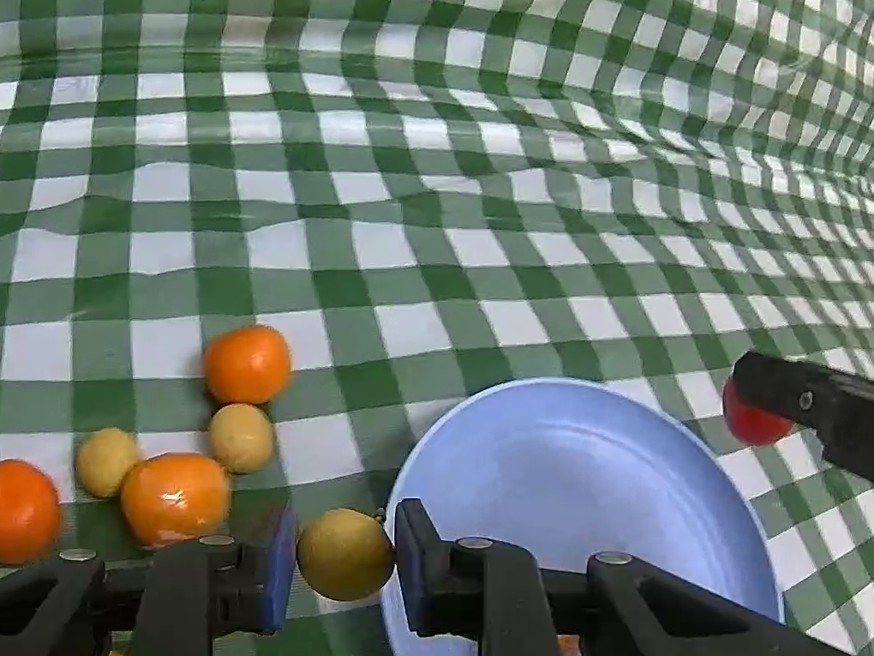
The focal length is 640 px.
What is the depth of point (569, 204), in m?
0.43
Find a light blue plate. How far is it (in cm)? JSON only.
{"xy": [568, 469], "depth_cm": 28.8}
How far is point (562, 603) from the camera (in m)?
0.09
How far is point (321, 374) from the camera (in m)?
0.30
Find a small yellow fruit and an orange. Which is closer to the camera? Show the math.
Small yellow fruit: at (344, 550), depth ≈ 13.5 cm
Orange: at (11, 512), depth ≈ 19.8 cm
Compare the depths: 13.5 < 19.8
Closer: small yellow fruit
